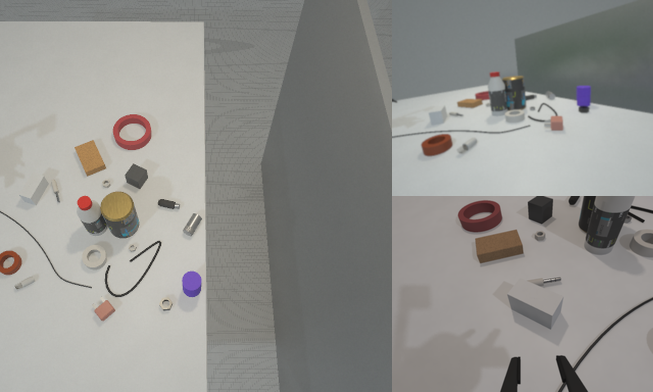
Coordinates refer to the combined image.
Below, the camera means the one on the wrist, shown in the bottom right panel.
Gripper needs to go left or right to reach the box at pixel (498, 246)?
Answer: Left.
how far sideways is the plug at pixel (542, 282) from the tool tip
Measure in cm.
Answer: 2.2cm to the right.
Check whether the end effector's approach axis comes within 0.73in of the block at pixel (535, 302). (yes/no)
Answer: Yes.
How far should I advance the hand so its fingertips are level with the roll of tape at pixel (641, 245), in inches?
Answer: 7.6in.
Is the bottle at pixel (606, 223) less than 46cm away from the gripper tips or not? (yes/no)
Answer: Yes.
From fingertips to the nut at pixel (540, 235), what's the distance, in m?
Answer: 0.274m.
